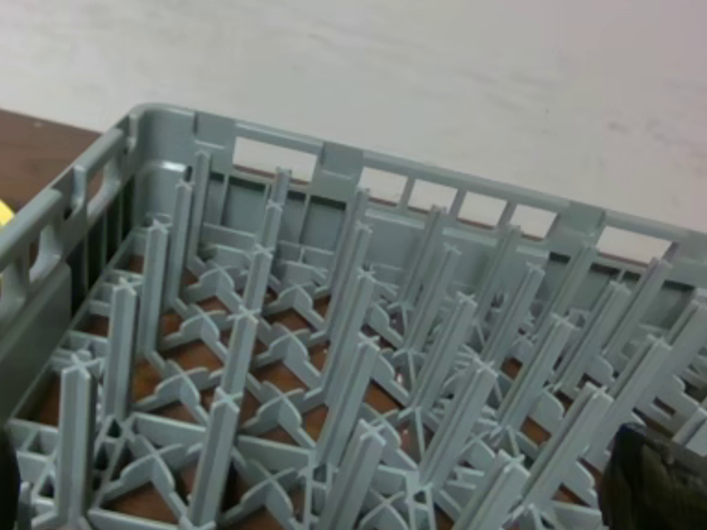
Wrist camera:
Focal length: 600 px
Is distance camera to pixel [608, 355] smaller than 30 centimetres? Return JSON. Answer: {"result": false}
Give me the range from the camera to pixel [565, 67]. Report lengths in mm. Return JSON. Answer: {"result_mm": 567}
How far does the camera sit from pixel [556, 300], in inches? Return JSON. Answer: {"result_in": 17.7}
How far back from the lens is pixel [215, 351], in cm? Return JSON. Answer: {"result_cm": 33.8}
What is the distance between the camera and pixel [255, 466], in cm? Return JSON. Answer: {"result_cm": 27.4}
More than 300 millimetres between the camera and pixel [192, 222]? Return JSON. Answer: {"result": true}
